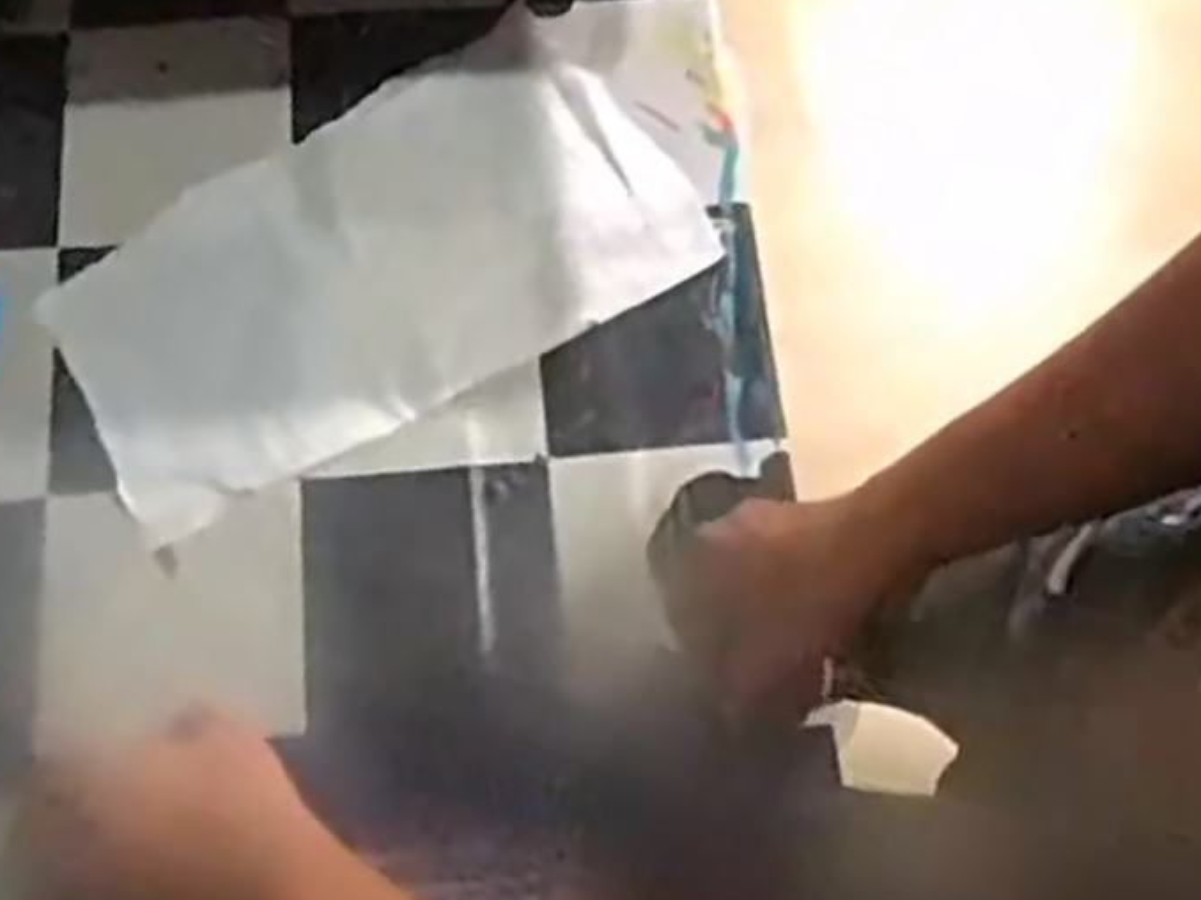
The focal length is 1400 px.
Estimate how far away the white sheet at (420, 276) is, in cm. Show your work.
Endpoints: (104, 449), (653, 137)
Real size: about 33.3 cm
Apparent size = sqrt((653 - 104)^2 + (449 - 137)^2) = 631 px
Depth = focal length * real size / apparent size = 1400 * 33.3 / 631 = 73.9 cm
